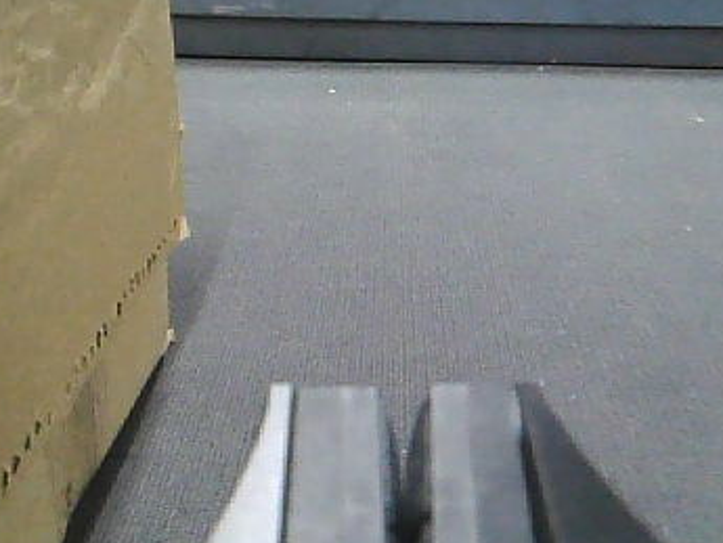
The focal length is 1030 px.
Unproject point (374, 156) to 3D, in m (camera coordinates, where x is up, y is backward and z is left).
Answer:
(0.083, -0.739, -0.009)

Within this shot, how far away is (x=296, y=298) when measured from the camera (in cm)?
52.8

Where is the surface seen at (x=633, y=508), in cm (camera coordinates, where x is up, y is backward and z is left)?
(-8.3, -37.2, -9.6)

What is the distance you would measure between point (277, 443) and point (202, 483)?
0.958 ft

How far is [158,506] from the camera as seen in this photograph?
37.3 centimetres

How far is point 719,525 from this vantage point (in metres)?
0.362

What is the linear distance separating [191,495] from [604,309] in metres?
0.234

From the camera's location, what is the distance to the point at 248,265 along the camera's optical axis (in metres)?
0.567

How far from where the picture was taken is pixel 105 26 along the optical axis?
334mm

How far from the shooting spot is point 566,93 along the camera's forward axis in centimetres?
89.3

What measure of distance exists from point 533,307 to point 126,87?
24.3 cm

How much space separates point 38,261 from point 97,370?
3.02 inches

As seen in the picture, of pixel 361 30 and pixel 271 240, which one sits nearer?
pixel 271 240

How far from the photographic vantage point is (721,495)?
14.88 inches

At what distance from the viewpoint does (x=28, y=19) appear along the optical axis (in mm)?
277

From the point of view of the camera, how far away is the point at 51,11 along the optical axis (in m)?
0.290

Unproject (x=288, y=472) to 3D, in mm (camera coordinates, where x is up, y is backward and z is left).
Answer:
(-19, -100, 7)

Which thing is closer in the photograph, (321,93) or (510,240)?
(510,240)

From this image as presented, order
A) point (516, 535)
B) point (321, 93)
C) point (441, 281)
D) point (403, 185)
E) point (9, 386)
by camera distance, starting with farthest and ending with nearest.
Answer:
1. point (321, 93)
2. point (403, 185)
3. point (441, 281)
4. point (9, 386)
5. point (516, 535)

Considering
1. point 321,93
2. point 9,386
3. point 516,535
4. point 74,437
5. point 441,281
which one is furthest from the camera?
point 321,93

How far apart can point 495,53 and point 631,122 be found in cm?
24.3

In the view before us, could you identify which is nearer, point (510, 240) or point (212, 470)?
point (212, 470)

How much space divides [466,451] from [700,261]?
0.497m
